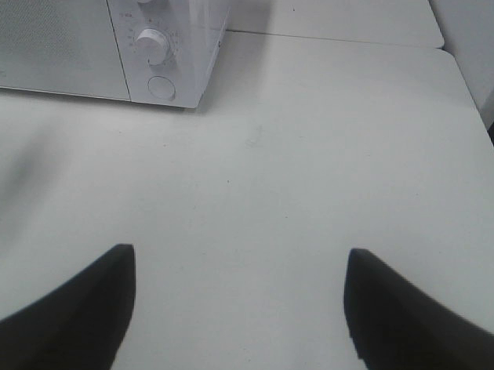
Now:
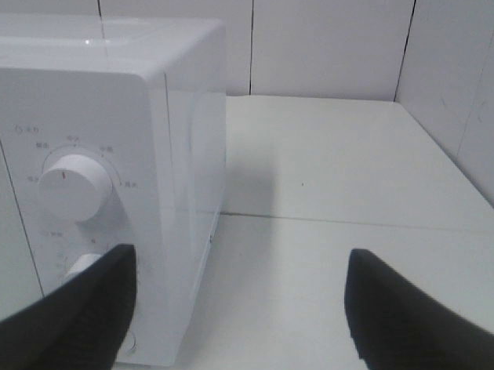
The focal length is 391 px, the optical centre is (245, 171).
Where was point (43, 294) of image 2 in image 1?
[120, 57]
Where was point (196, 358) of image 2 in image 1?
[210, 109]
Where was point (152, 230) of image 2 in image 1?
[184, 13]
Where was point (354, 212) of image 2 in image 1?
[330, 32]
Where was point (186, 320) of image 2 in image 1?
[203, 86]
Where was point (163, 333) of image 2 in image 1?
[191, 85]
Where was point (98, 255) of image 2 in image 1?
[153, 29]
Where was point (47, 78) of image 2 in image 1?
out of view
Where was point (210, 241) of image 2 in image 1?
[218, 46]
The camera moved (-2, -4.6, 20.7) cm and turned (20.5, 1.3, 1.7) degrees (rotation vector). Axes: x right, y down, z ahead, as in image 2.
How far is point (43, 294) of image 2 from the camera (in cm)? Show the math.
Match in image 1: (120, 57)
Lens distortion: small
Corrected for the turn = (120, 57) rotated by (-20.5, -1.3, -1.7) degrees = (114, 203)
Parallax in y = 203 − 294 = -91 px
Pixels from centre = 203 − 171 = 32 px
Depth = (focal length × move down − pixels from centre × move ahead) / parallax = (391 × (-4.6) − 32 × 20.7) / (-91) = (-1798.6 − 662.4) / (-91) = -2461 / (-91) = 27.0 cm
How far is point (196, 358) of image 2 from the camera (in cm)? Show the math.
Match in image 1: (210, 109)
Lens distortion: small
Corrected for the turn = (210, 109) rotated by (-20.5, -1.3, -1.7) degrees = (201, 252)
Parallax in y = 252 − 358 = -106 px
Pixels from centre = 252 − 171 = 81 px
Depth = (focal length × move down − pixels from centre × move ahead) / parallax = (391 × (-4.6) − 81 × 20.7) / (-106) = (-1798.6 − 1676.7) / (-106) = -3475.3 / (-106) = 32.8 cm
